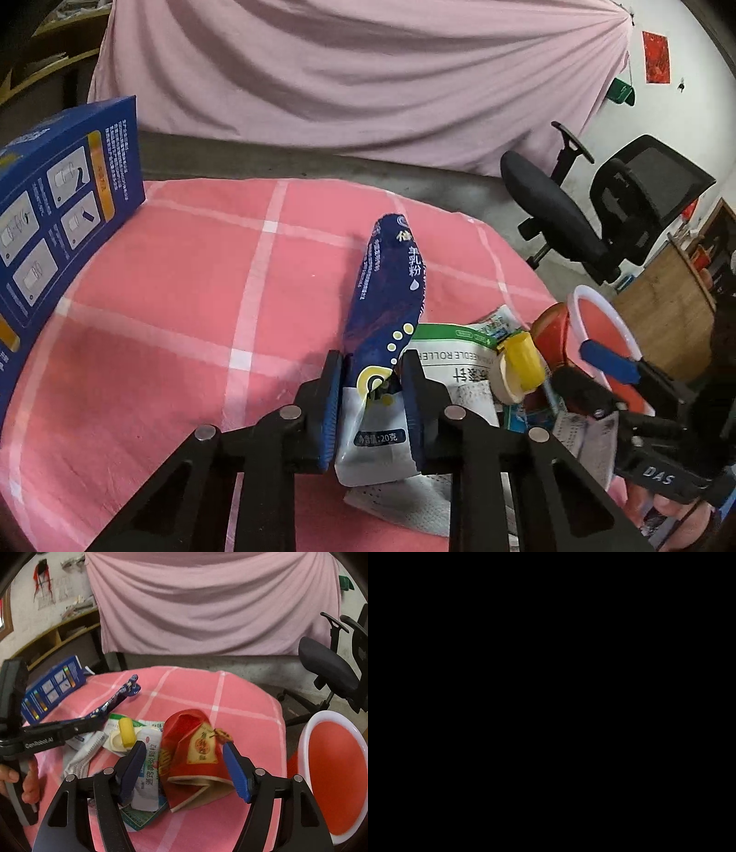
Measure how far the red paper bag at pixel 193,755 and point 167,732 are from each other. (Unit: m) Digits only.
0.030

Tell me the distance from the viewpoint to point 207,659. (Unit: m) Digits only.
1.028

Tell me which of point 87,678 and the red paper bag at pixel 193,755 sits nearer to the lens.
red paper bag at pixel 193,755

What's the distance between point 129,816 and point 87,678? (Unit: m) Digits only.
0.352

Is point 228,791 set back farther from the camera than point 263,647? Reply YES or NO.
NO.

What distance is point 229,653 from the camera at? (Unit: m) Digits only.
0.863

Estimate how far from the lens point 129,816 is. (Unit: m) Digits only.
0.082

